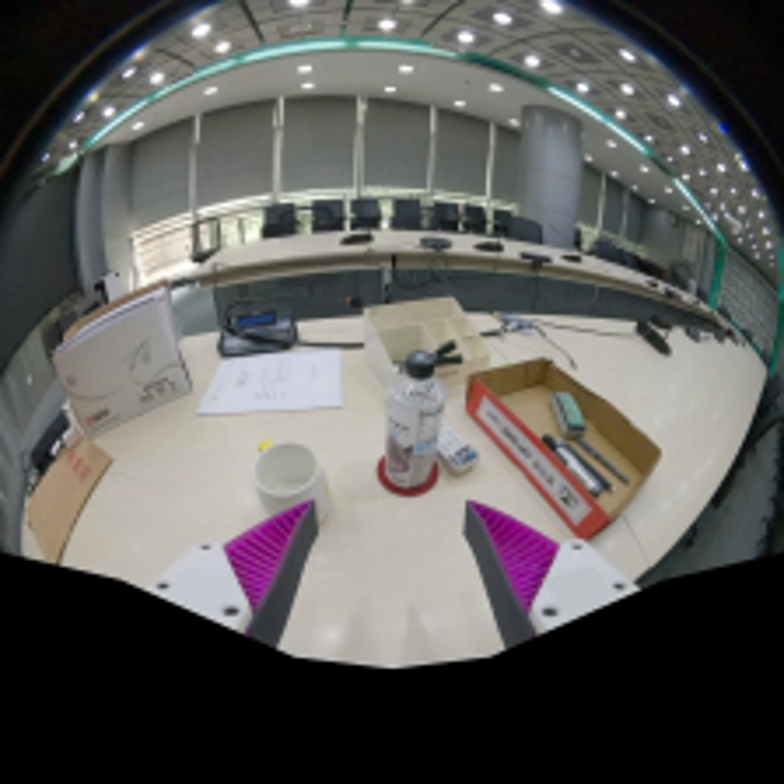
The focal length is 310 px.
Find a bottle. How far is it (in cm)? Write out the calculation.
Location: (414, 397)
Edges: (390, 420), (439, 420)
Span in the image = 439 - 390 = 49 px
Actual span: about 5.6 cm
Depth = focal length * actual span / span in the image = 310 * 5.6 / 49 = 35.4 cm
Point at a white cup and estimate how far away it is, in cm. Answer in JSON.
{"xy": [288, 474], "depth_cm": 38.2}
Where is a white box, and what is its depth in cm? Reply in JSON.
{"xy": [393, 334], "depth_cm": 61.3}
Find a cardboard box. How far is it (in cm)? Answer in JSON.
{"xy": [516, 432], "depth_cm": 44.0}
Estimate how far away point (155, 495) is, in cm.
34.8
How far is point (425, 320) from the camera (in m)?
0.680
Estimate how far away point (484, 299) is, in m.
2.013
